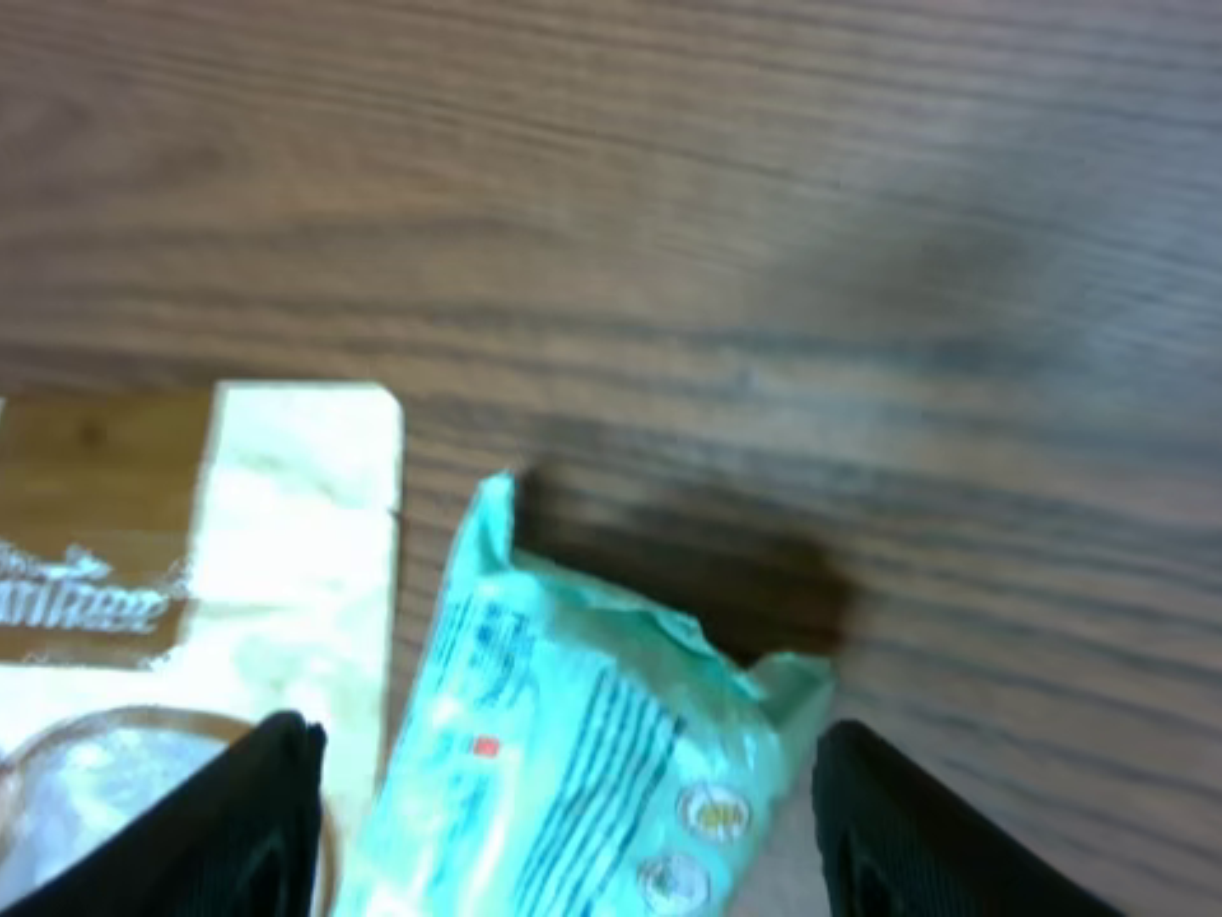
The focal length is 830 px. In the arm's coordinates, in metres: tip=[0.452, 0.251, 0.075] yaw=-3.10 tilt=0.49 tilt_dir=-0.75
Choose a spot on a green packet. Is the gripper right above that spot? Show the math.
Green packet: pixel (599, 755)
Going straight down, the gripper lands at: (686, 641)
Gap right in the picture ~ -0.015 m
Gap up in the picture ~ -0.021 m
Picture right, in the arm's axes = (cos(yaw), sin(yaw)) = (cos(-3.10), sin(-3.10)) = (-0.999, -0.042)
Picture up, in the arm's axes = (-sin(yaw), cos(yaw)) = (0.042, -0.999)
Move = gap right * picture right + gap up * picture up = -0.015 * (-0.999, -0.042) + (-0.021) * (0.042, -0.999) = (0.014, 0.022) m
New position = tip + move = (0.452, 0.251) + (0.014, 0.022) = (0.466, 0.273) m
Length of the move = sqrt(0.014**2 + 0.022**2) = 0.026 m
Lined up (within 0.02 m)? 0.026 >= 0.02, so no
